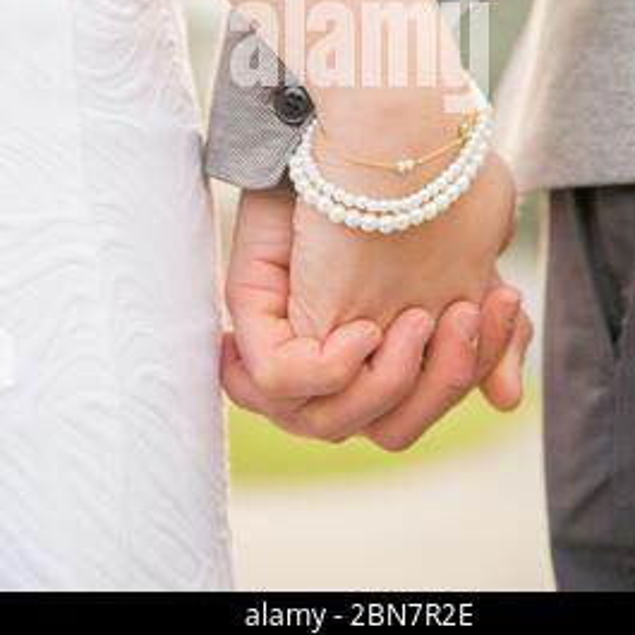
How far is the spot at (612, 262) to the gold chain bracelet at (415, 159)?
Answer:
Approx. 13.2 centimeters.
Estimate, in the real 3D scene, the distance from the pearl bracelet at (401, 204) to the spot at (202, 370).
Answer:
Approx. 9.0 centimeters.
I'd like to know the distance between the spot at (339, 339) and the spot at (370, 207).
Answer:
Approx. 5.3 centimeters.
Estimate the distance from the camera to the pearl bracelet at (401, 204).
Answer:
Approx. 95.8 centimeters.
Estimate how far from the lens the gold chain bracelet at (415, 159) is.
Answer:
Approx. 95.6 centimeters.
